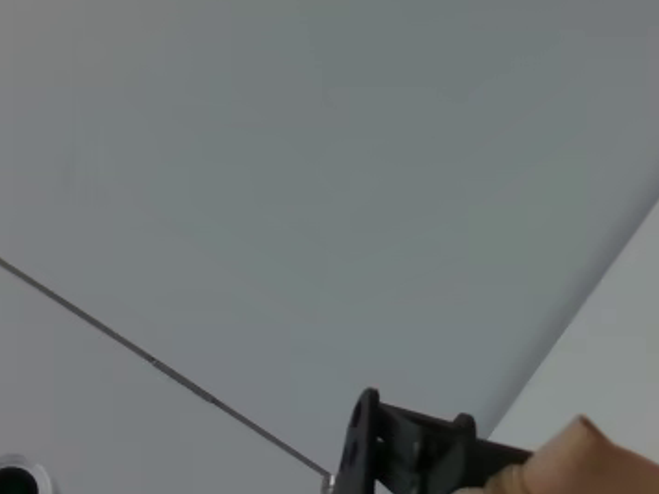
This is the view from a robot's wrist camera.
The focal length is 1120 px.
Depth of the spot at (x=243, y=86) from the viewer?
That's 677 millimeters.
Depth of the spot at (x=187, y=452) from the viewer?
That's 705 millimeters.
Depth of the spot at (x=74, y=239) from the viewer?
That's 668 millimeters.
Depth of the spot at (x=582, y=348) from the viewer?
That's 715 millimeters.
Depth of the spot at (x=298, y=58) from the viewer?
That's 683 millimeters.
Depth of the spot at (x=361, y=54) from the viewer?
That's 692 millimeters.
